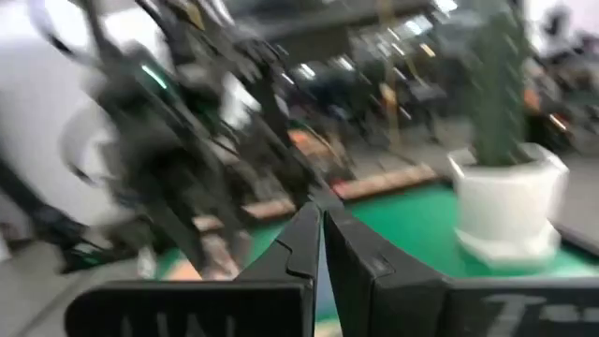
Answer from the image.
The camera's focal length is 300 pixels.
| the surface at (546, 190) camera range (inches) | 16.3 |
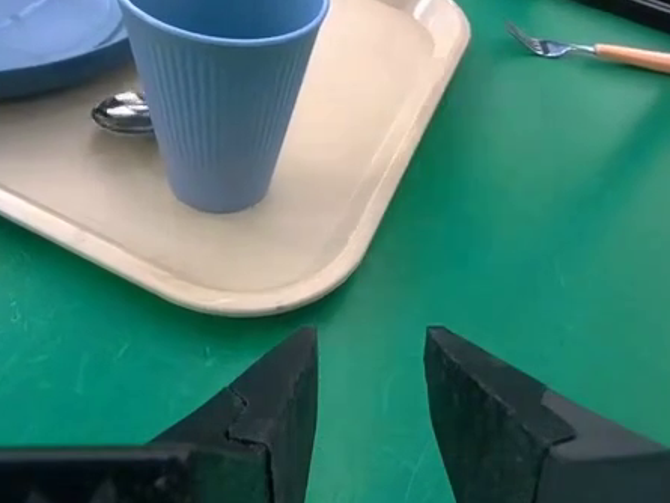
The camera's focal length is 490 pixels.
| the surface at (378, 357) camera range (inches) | 9.0 |
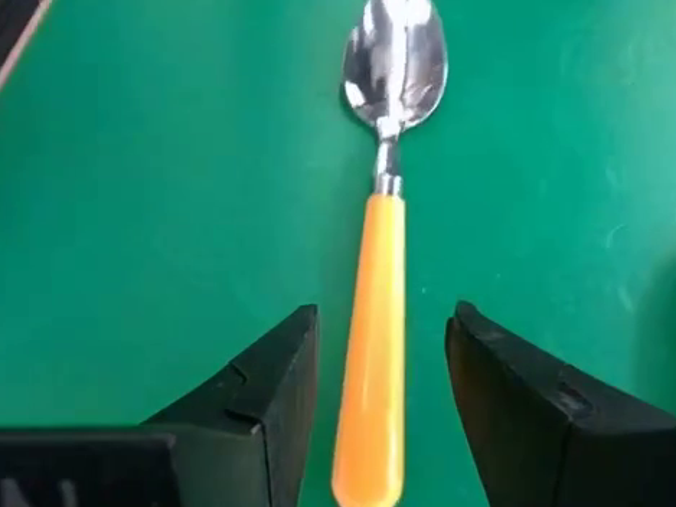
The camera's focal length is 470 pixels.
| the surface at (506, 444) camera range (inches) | 3.0 |
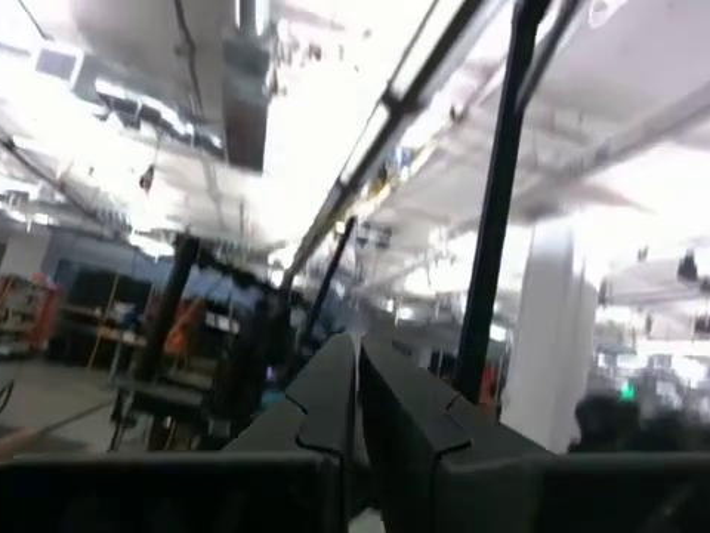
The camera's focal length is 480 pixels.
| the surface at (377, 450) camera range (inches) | 3.4 |
